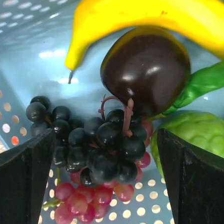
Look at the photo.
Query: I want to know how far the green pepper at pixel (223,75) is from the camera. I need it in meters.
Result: 0.13 m
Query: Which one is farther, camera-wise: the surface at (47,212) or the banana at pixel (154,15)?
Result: the surface at (47,212)
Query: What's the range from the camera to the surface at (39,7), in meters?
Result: 0.13 m
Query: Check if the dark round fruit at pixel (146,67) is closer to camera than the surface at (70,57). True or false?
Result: true
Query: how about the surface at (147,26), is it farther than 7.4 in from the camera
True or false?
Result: false
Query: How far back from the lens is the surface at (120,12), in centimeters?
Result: 13 cm
